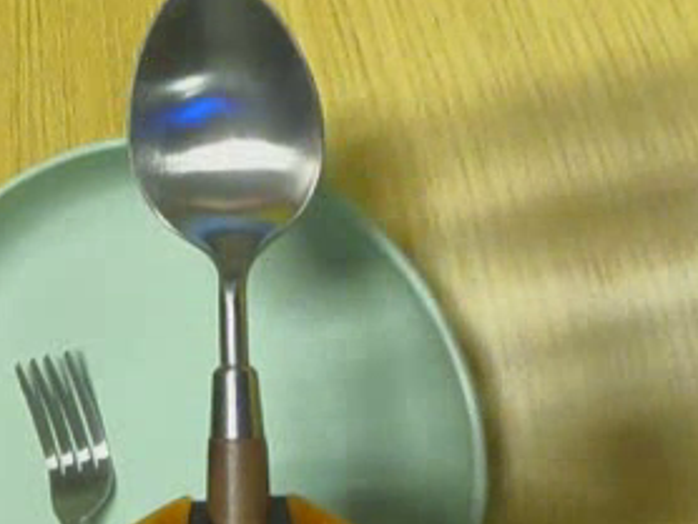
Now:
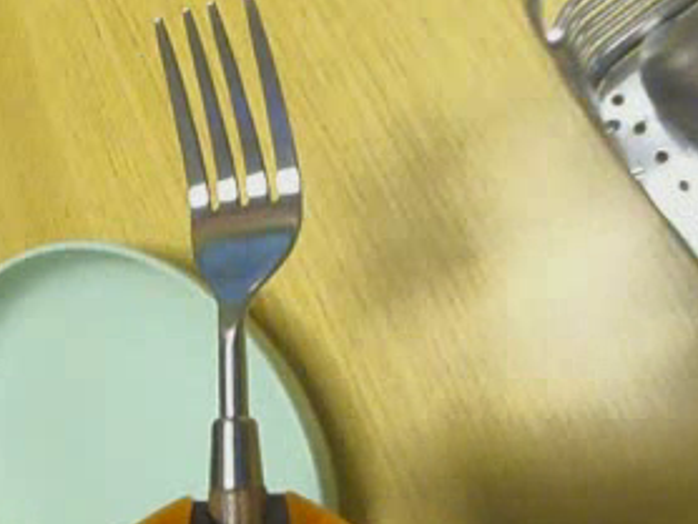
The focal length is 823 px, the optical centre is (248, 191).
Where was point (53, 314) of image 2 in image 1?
[100, 229]
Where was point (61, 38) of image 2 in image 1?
out of view
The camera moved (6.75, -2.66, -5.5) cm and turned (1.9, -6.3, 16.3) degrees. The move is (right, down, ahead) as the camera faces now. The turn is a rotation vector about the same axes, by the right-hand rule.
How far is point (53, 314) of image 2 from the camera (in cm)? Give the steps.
Same point in image 1: (100, 229)
Lens distortion: too large to triangulate
Depth by eye ≈ 29.9 cm
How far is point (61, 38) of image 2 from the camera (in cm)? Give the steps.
Same point in image 1: out of view, so can't triangulate
Depth by eye ≈ 35.2 cm
